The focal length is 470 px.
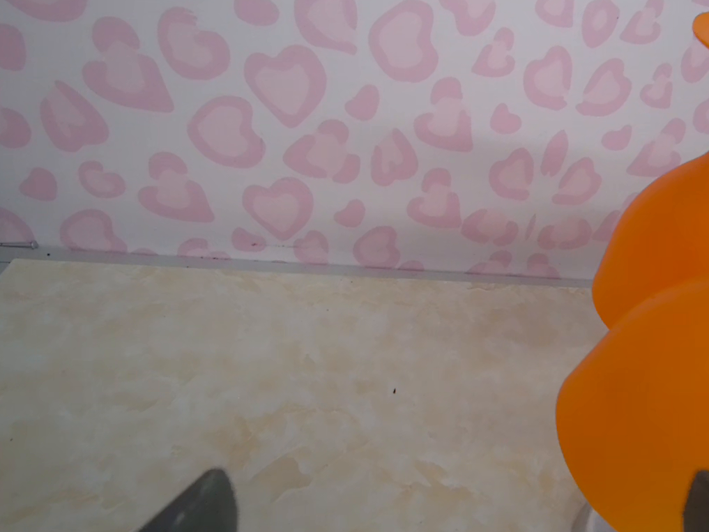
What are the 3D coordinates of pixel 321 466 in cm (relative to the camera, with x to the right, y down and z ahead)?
(-2.0, 14.4, 38.7)

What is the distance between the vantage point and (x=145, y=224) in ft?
1.833

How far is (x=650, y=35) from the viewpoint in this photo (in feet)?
1.420

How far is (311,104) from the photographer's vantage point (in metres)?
0.482

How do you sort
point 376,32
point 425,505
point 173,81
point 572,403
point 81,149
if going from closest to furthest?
point 572,403 < point 425,505 < point 376,32 < point 173,81 < point 81,149

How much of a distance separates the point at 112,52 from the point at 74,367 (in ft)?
0.831

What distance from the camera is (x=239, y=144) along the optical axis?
506 mm

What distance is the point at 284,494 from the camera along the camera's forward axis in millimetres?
371

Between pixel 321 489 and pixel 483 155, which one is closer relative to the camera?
pixel 321 489

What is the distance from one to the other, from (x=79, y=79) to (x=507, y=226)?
458 mm

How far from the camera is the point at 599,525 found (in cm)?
33.4

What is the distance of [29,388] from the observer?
42.8cm

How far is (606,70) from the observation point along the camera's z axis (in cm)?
45.4

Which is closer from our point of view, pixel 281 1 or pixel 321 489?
pixel 321 489

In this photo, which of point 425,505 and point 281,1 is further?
point 281,1

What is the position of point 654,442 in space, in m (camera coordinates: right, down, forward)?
(0.109, 0.061, 0.156)

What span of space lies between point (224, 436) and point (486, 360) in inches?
9.67

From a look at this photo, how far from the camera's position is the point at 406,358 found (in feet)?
1.541

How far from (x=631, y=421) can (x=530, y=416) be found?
28.2 centimetres

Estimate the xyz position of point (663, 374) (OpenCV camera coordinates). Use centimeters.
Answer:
(11.1, 3.7, 15.2)

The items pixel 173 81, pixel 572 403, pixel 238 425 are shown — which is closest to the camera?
pixel 572 403

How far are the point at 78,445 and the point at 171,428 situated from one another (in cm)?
5.8

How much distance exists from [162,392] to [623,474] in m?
0.362
